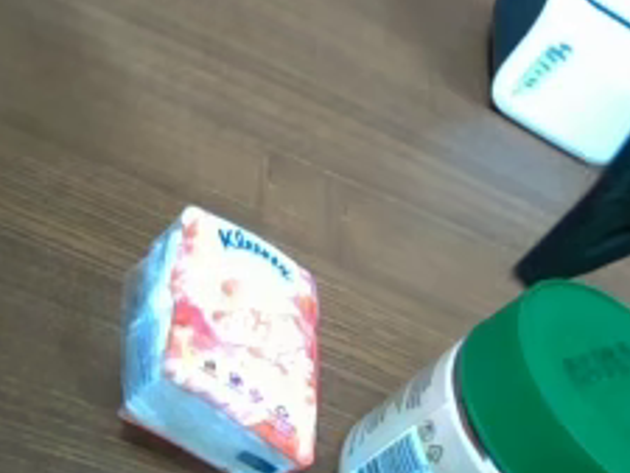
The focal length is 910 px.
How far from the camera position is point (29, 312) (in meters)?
0.262

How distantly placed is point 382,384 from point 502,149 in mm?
198

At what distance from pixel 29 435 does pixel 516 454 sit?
12.5 cm

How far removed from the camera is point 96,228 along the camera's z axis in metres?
0.298

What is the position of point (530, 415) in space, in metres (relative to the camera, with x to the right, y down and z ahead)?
(0.050, 0.043, 0.227)

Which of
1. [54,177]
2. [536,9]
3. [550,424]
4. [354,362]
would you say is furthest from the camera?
[536,9]

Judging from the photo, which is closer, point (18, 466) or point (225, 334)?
point (18, 466)

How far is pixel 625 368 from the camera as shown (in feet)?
0.819

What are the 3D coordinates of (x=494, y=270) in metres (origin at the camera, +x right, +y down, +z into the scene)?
(0.074, 0.015, 0.414)

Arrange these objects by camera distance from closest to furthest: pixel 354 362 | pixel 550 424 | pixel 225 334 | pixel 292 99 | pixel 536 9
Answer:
pixel 550 424
pixel 225 334
pixel 354 362
pixel 292 99
pixel 536 9

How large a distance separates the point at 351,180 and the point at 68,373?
17.8 cm

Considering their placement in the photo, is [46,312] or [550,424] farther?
[46,312]

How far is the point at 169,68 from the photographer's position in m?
0.379

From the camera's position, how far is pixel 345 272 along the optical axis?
356 millimetres

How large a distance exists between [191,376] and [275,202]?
0.436ft

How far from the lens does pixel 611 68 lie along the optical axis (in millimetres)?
489

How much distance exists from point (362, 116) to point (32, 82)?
16.4cm

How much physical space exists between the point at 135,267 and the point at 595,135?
0.989ft

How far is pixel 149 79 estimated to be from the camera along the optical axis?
367 millimetres

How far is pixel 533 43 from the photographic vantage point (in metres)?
0.490

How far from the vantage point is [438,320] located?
1.211 feet

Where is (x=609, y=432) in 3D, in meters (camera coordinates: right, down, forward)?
(0.068, 0.047, 0.230)

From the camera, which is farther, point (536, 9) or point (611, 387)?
point (536, 9)
